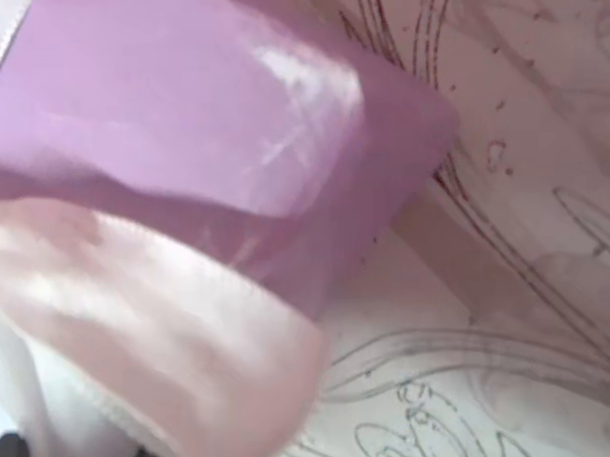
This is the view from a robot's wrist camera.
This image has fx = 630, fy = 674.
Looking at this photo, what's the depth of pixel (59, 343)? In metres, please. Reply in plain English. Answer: The distance from the camera to pixel (59, 343) is 0.079 m.
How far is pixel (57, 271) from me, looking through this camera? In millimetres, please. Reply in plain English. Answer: The range from the camera to pixel (57, 271) is 84 mm.
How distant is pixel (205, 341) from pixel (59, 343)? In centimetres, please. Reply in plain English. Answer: Measured point to point, pixel (59, 343) and pixel (205, 341) are 1.9 cm apart.
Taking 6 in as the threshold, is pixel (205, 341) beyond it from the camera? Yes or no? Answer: no
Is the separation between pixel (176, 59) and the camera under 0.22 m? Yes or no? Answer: yes
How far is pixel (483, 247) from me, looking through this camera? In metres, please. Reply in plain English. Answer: In camera coordinates, pixel (483, 247) has a depth of 0.161 m.
